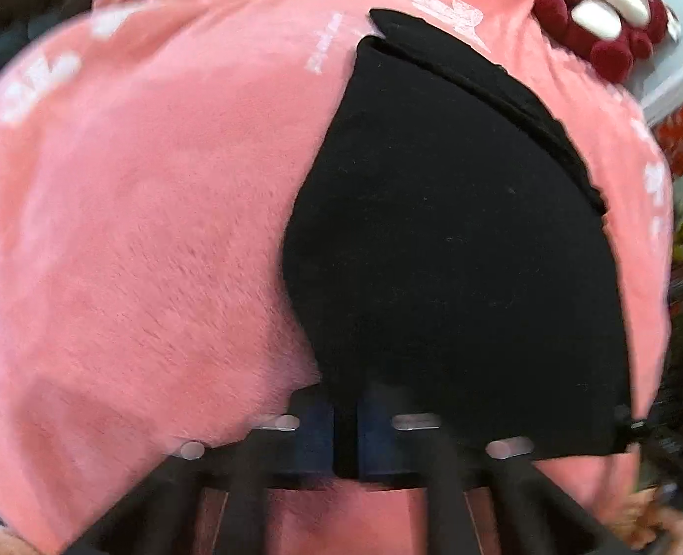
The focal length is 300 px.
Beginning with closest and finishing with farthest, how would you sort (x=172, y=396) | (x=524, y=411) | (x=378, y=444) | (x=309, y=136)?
(x=378, y=444) → (x=172, y=396) → (x=524, y=411) → (x=309, y=136)

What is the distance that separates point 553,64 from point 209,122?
0.954 m

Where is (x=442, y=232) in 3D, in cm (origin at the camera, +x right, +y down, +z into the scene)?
(5.7, -2.6, 16.5)

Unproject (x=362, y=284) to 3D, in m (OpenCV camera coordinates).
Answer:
(0.009, 0.003, 0.140)

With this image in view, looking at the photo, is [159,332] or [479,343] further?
[479,343]

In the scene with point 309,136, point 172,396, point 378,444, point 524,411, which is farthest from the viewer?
point 309,136

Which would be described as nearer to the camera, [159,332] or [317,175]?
[159,332]

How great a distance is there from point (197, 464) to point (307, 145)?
0.582 ft

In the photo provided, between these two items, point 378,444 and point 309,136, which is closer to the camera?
point 378,444

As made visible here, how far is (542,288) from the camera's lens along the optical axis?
6.95 inches

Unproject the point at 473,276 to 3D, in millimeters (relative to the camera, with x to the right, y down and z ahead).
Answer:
(73, -1, 159)

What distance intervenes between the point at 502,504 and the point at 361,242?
12.5 centimetres

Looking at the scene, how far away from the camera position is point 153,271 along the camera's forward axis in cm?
13.1

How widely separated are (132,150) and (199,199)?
0.073 metres

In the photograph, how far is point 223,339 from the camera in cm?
13.1

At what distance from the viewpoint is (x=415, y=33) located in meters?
0.303

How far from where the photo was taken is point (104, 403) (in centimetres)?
10.3

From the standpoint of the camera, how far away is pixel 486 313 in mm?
154

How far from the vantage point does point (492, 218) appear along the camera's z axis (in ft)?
0.602

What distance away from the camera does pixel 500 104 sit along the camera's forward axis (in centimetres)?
26.1

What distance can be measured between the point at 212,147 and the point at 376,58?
0.184 metres

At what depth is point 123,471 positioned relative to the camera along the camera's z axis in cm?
9.5

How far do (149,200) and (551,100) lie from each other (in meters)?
0.832
